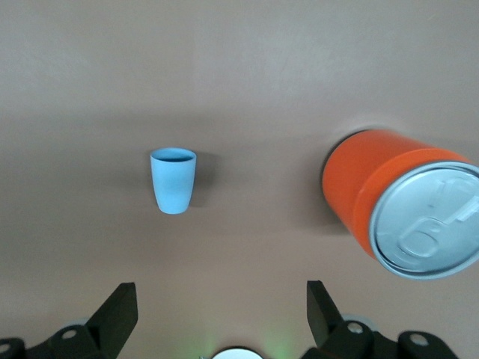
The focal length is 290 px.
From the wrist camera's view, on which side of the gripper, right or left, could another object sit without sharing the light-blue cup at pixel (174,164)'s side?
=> Right.
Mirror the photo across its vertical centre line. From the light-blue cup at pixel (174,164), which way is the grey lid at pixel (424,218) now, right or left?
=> Left.
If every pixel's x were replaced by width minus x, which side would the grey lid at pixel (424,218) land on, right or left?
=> Left.
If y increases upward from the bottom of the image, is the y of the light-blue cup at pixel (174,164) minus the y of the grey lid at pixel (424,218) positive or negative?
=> Positive.
